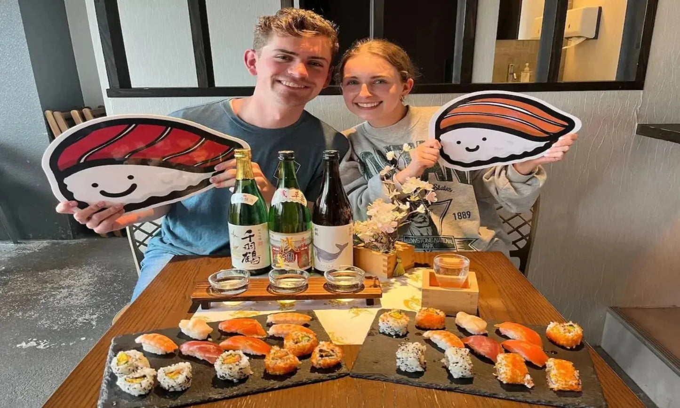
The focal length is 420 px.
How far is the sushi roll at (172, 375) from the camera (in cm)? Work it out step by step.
Edge pixels: (156, 377), (192, 377)
True size: about 5.3 cm
Size in pixels = 192 - 156 = 36 px
Distance from the camera = focal length * true size / size in pixels = 420 * 5.3 / 36 = 61.8 cm
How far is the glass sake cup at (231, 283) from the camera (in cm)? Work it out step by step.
Edge pixels: (207, 279), (249, 279)
True size: about 9.0 cm
Size in pixels = 249 - 207 = 42 px
Distance from the camera = focal length * true size / size in pixels = 420 * 9.0 / 42 = 90.0 cm
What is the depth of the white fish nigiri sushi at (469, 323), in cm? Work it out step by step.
Edge pixels: (454, 319), (487, 330)
True size: about 6.2 cm
Size in pixels = sqrt((487 - 454)^2 + (330 - 319)^2) = 35 px
Distance from the camera = focal length * true size / size in pixels = 420 * 6.2 / 35 = 74.4 cm
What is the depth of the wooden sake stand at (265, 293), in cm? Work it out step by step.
Edge pixels: (192, 293), (381, 289)
True size: about 39.0 cm
Size in pixels = sqrt((381 - 192)^2 + (293 - 289)^2) = 189 px
Distance from the camera = focal length * true size / size in pixels = 420 * 39.0 / 189 = 86.7 cm
